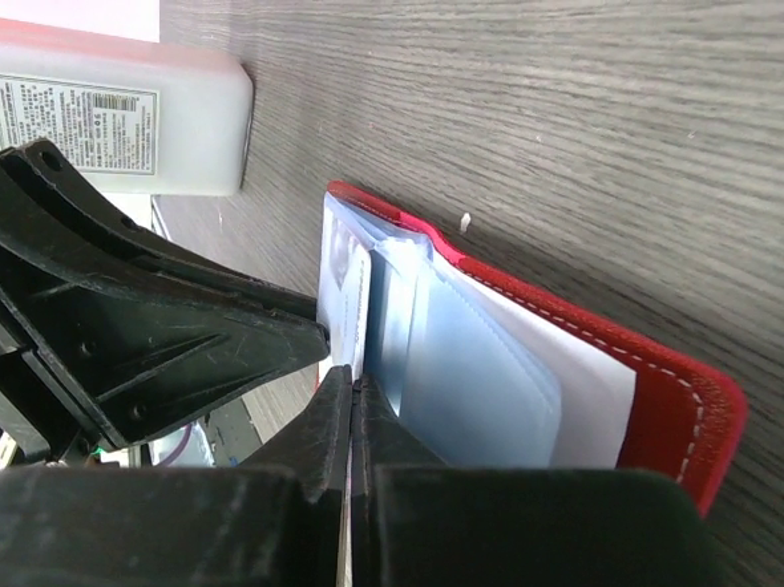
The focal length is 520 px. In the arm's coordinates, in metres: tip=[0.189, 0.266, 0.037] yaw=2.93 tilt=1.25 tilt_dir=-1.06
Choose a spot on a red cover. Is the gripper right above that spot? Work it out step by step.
Red cover: at (691, 411)
Going straight down, the gripper lands at: (419, 374)
Offset right in the picture ≈ 0.083 m
Offset up in the picture ≈ 0.009 m, after correcting for the viewing angle (in raw pixels, the point is below the landing spot)
Picture right, in the arm's axes = (cos(yaw), sin(yaw)) = (cos(2.93), sin(2.93)) = (-0.978, 0.210)
Picture up, in the arm's axes = (-sin(yaw), cos(yaw)) = (-0.210, -0.978)
Move = offset right × picture right + offset up × picture up = 0.083 × (-0.978, 0.210) + 0.009 × (-0.210, -0.978) = (-0.083, 0.009) m
Goal = tip + move = (0.189, 0.266) + (-0.083, 0.009) = (0.106, 0.275) m
Distance to move = √((-0.083)² + 0.009²) = 0.083 m
Lined up (within 0.02 m)? 0.083 ≥ 0.02, so no
